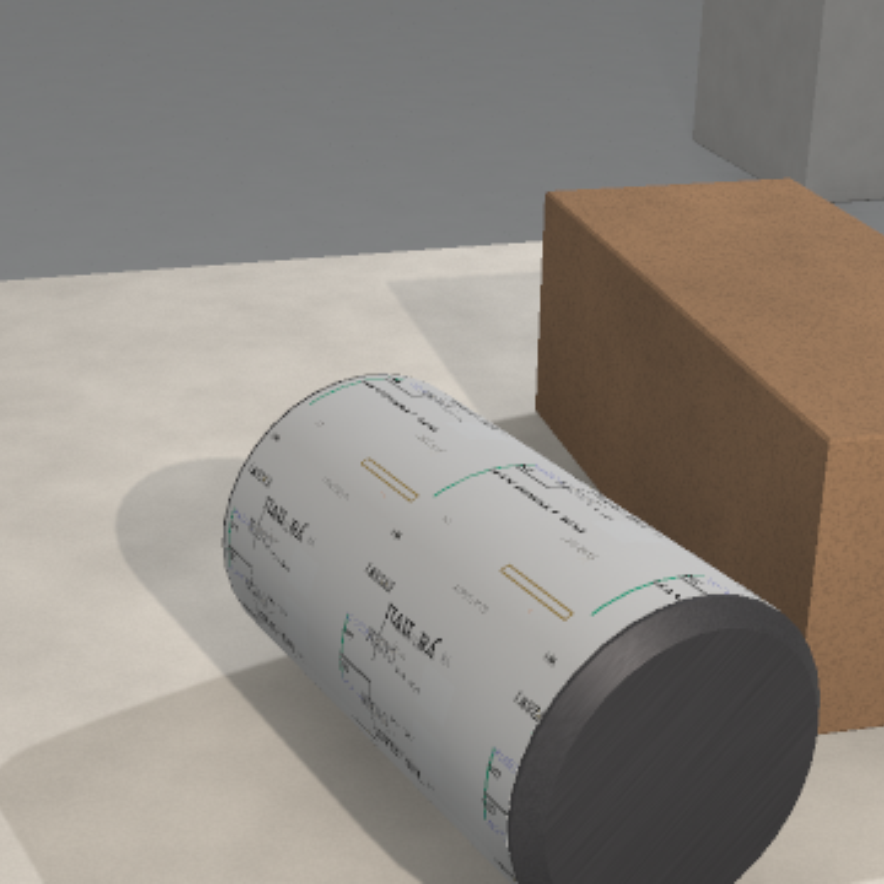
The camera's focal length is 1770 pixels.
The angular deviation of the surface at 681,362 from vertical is 0 degrees.
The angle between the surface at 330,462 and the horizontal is 36 degrees.
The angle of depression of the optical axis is 24 degrees.
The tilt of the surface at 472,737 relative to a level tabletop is 75 degrees.
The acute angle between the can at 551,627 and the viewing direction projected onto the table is 31 degrees.
